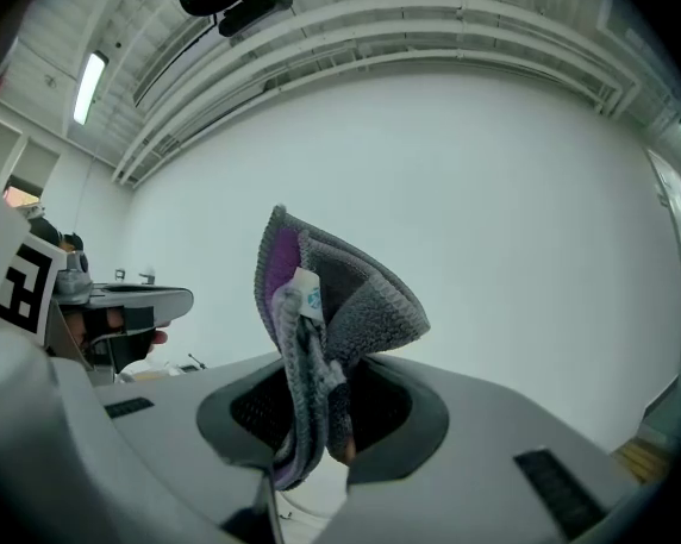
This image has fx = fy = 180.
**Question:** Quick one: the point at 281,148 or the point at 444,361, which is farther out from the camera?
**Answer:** point at 281,148

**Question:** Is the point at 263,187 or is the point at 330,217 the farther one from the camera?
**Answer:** point at 263,187

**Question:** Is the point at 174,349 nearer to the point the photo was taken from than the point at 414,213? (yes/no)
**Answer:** no

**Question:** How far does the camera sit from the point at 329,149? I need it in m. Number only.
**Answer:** 0.775

